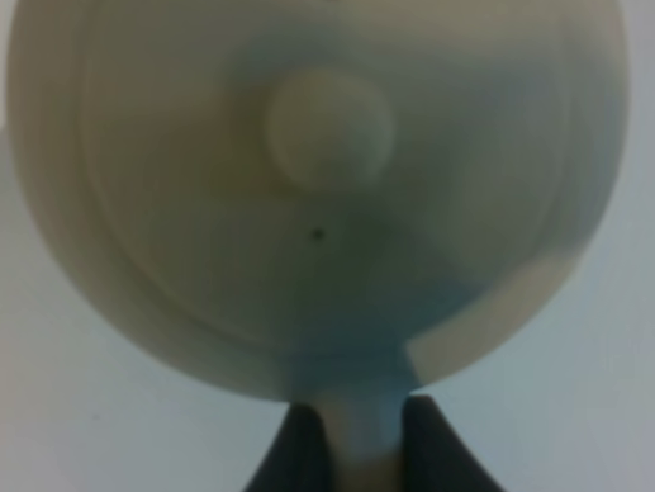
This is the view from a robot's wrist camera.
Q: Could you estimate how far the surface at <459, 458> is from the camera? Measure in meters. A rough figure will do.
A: 0.10
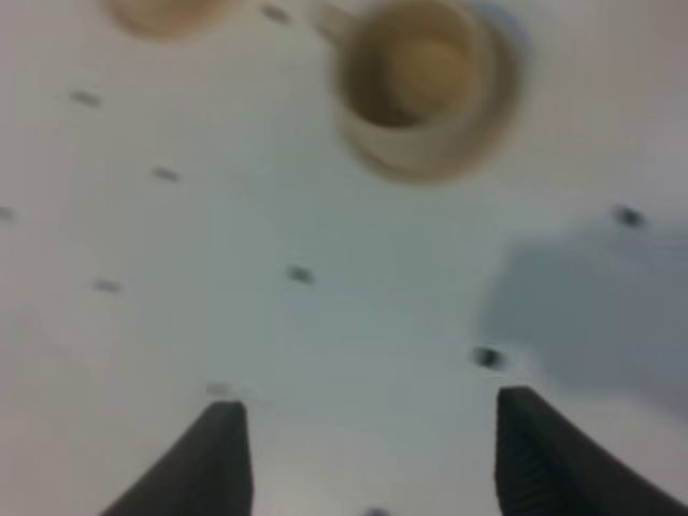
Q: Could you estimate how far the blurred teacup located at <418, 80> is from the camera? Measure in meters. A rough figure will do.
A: 0.25
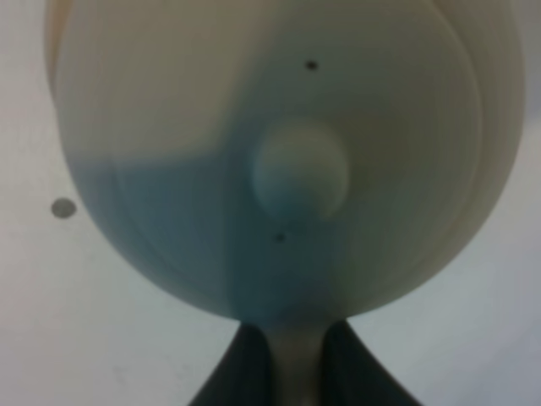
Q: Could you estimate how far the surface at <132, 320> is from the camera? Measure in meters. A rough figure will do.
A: 0.17
